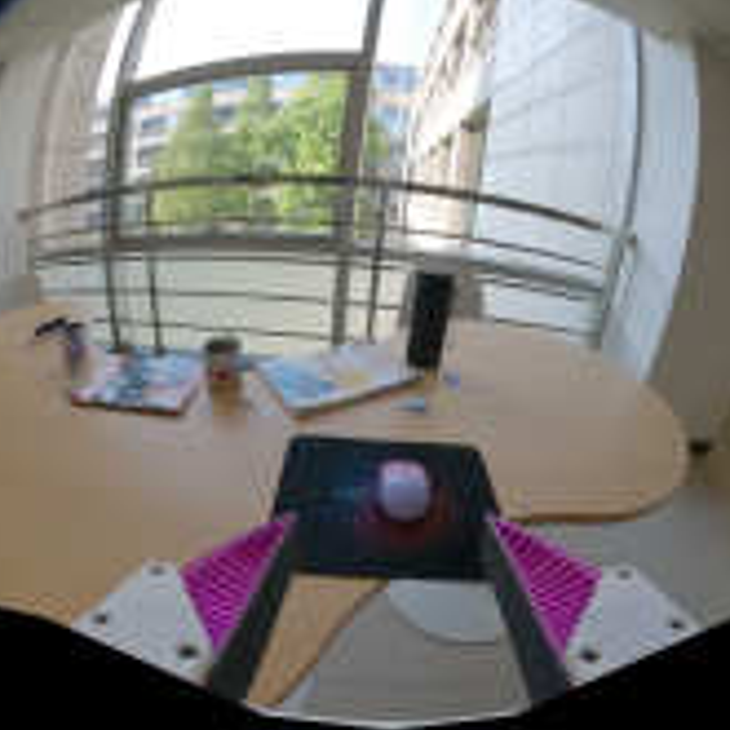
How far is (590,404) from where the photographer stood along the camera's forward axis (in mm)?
755

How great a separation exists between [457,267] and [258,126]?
4.170 ft

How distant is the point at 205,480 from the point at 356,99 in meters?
1.833

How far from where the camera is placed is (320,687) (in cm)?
74.9

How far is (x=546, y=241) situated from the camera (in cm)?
200.4

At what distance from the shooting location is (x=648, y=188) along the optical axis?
1.473 metres

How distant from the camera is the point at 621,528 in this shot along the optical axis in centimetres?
133.2

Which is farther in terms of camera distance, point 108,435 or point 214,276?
point 214,276

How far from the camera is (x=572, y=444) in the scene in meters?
0.620

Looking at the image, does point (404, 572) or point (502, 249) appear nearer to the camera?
point (404, 572)

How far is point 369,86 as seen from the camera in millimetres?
1534

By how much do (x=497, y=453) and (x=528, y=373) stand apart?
0.352m

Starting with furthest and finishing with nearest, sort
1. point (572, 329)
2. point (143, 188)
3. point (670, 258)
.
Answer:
point (572, 329) > point (143, 188) > point (670, 258)

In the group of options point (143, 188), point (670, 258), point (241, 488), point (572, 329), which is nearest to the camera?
point (241, 488)

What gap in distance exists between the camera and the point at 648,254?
1.536m

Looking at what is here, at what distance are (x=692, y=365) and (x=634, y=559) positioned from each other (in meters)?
1.059

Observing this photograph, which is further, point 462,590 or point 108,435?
point 462,590

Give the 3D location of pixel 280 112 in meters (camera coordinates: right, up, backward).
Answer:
(-0.452, 1.297, -1.646)

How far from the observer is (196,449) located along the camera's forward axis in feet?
1.780

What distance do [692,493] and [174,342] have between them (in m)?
3.200

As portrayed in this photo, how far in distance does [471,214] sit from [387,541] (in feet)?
6.081

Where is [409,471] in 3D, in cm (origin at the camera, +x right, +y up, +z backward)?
(5.5, -13.3, -47.3)

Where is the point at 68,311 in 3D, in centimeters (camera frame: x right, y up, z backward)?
(-102.9, 19.3, -102.5)
